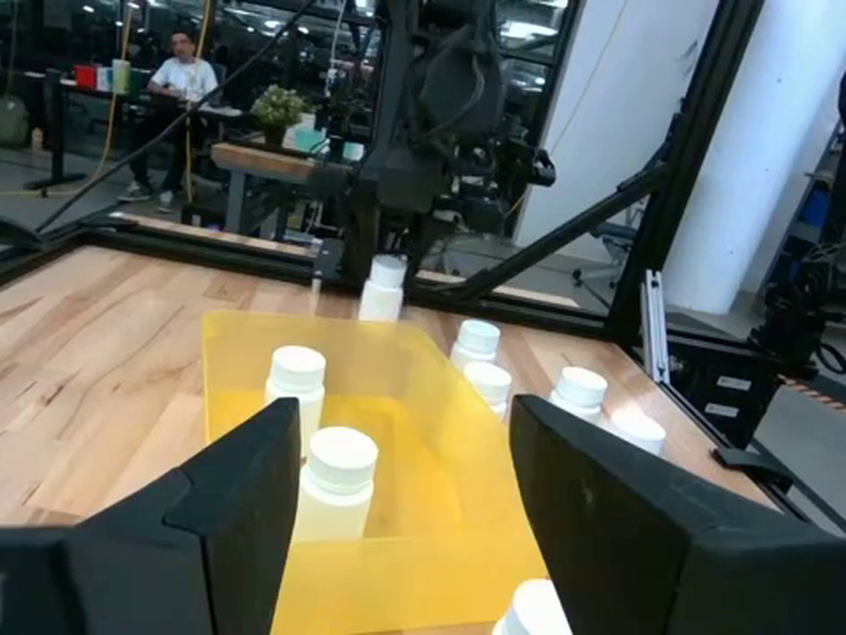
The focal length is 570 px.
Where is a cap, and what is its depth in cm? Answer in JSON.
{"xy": [580, 387], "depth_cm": 44.4}
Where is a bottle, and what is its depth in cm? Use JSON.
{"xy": [339, 473], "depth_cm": 28.1}
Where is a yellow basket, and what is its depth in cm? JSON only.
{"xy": [439, 561], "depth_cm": 26.2}
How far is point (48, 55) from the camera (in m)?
3.744
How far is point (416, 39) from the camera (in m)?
0.472
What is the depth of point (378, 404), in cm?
49.2
